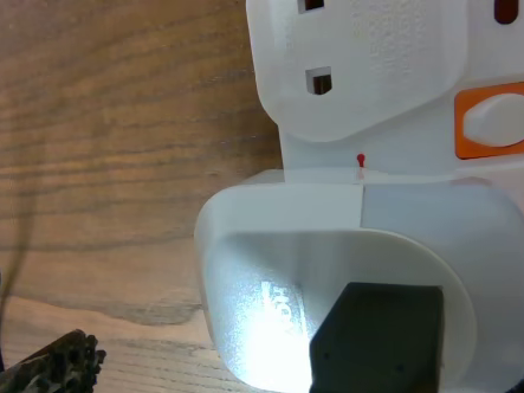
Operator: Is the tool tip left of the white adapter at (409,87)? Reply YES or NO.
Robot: YES
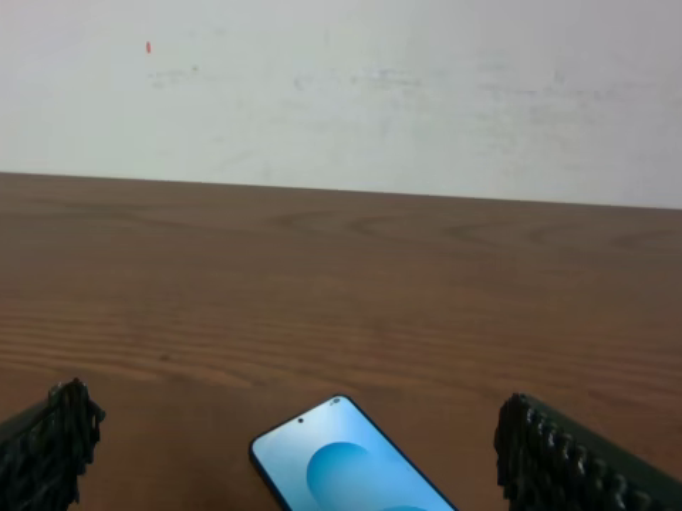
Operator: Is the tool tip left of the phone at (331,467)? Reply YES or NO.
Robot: YES
